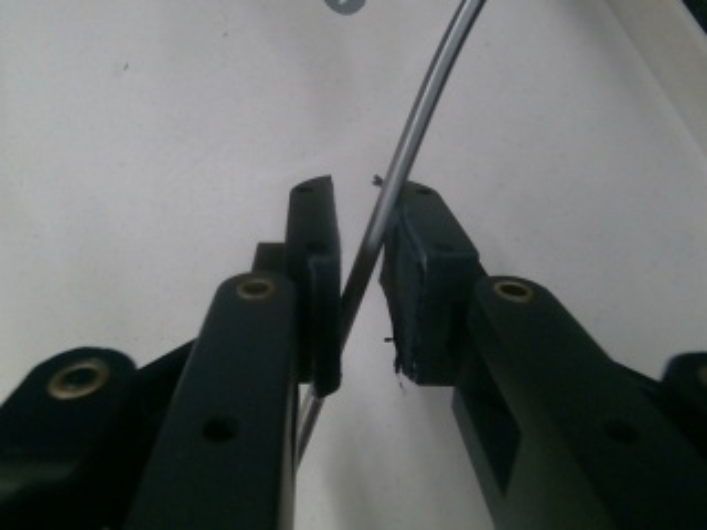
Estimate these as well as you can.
[request] Where along the depth axis is the spot at pixel x=153, y=235, counting from the camera?
A) 58.6 centimeters B) 25.2 centimeters C) 16.5 centimeters D) 38.5 centimeters
[reply] C
[request] Tell me whether the spot at pixel x=705, y=297 is closer to the camera than the spot at pixel x=440, y=34.
A) Yes B) No
[reply] A
[request] Which one is more distant from the lens: the spot at pixel x=237, y=126 or the spot at pixel x=606, y=157?
A) the spot at pixel x=606, y=157 B) the spot at pixel x=237, y=126
[reply] B
[request] how about the spot at pixel x=615, y=350, is it farther than 7 centimeters from the camera
A) Yes B) No
[reply] A
[request] does the spot at pixel x=49, y=122 sit further than 30 centimeters away from the lens
A) No B) Yes
[reply] A
[request] Between the spot at pixel x=153, y=235 and the spot at pixel x=705, y=297, how far is it?
A) 16.8 centimeters B) 9.9 centimeters
[reply] A
